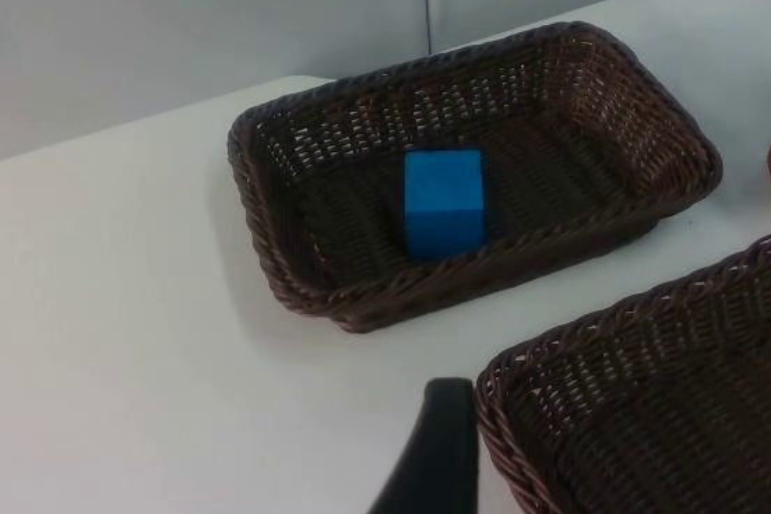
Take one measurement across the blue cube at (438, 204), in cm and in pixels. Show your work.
True span ≈ 5.0 cm
Opposite edges: (404, 204), (485, 204)
Span in the image = 485 - 404 = 81 px
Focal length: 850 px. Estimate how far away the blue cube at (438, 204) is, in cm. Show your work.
Distance from the camera = focal length * true span / span in the image = 850 * 5.0 / 81 = 52.5 cm
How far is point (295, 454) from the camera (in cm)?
49.3
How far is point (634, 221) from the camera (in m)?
0.519
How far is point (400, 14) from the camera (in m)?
0.742
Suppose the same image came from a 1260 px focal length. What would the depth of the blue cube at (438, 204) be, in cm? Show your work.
Distance from the camera = focal length * true span / span in the image = 1260 * 5.0 / 81 = 77.8 cm
